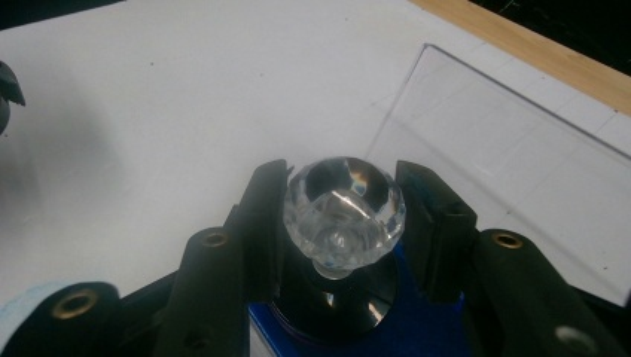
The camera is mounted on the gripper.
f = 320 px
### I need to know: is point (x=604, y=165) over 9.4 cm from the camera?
yes

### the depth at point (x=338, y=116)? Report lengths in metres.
0.24 m

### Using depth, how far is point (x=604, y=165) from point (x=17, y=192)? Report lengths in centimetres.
38 cm

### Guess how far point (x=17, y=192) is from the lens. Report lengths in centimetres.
19 cm

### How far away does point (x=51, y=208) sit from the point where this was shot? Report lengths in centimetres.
19 cm

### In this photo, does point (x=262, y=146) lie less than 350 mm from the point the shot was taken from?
yes

